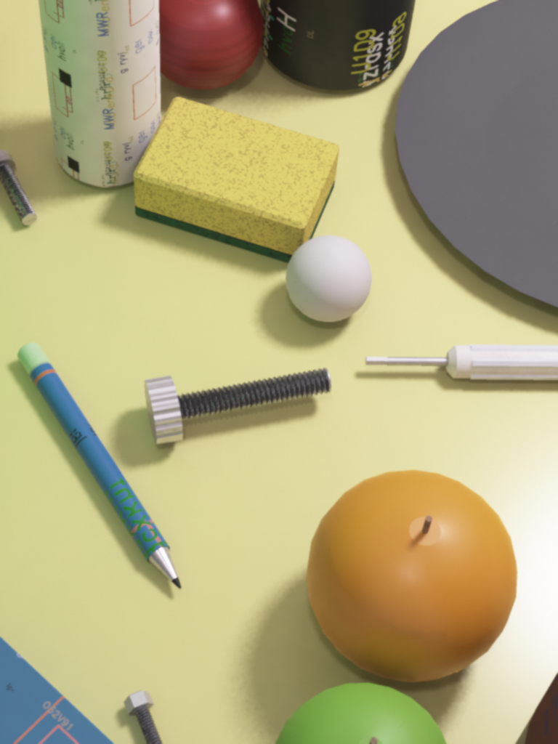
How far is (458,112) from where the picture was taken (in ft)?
2.44

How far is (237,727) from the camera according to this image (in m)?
0.57

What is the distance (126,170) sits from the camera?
70.3 cm

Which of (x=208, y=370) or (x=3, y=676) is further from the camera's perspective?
(x=208, y=370)

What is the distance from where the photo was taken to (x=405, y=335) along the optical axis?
0.68 meters

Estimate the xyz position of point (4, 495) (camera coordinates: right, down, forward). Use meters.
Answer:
(-0.118, 0.053, 0.621)

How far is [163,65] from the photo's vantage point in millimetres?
727

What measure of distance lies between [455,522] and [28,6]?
1.321ft

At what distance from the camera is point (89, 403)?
0.65 metres

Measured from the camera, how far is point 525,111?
75.4 cm

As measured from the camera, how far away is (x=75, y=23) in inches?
24.47

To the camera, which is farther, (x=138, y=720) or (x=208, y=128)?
(x=208, y=128)

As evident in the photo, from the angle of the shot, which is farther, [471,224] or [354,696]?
[471,224]

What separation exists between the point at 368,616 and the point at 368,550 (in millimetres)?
24

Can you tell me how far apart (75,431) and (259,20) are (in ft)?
0.79

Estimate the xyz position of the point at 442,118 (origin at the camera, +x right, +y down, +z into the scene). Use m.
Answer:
(0.084, -0.130, 0.739)

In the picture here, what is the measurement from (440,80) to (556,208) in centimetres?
9.4
